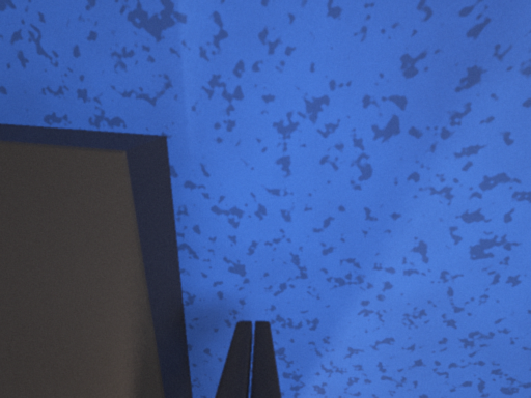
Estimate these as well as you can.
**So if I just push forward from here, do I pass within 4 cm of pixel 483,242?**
no

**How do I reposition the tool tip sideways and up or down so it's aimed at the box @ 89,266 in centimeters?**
left: 6.2 cm / up: 2.7 cm

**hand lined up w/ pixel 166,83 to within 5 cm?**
no

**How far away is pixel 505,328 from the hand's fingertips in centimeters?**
10.6 cm

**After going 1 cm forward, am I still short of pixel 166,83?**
yes

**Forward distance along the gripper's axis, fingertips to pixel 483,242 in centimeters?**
0.6 cm

